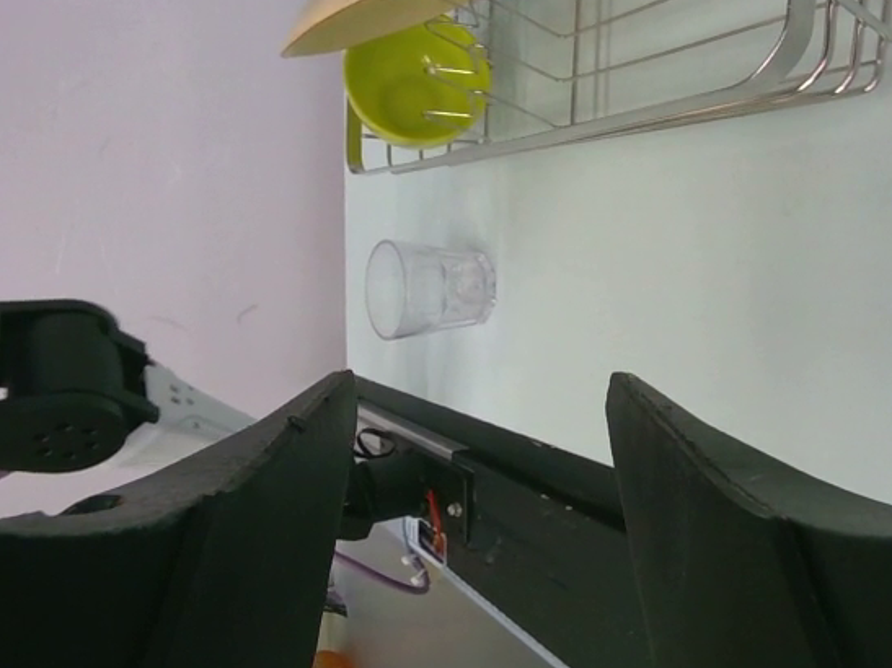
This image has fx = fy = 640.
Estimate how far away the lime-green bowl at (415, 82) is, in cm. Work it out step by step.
Physical size: about 11.0 cm
Edge pixels: (353, 110), (488, 66)
Size in the image = sqrt((488 - 353)^2 + (110 - 66)^2) = 142 px
Distance from the camera = focal length * physical size / size in the image = 640 * 11.0 / 142 = 49.6 cm
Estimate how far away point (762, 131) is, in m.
0.324
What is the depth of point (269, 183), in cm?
87.2
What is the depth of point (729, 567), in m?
0.073
